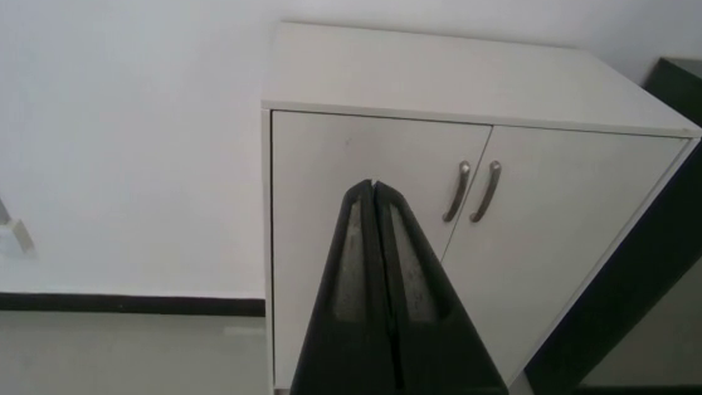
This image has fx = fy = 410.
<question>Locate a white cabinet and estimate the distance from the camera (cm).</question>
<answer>(366,145), 43.7 cm</answer>
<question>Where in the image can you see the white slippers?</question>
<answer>not in view</answer>
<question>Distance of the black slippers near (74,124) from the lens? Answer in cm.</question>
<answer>no black slippers in view</answer>
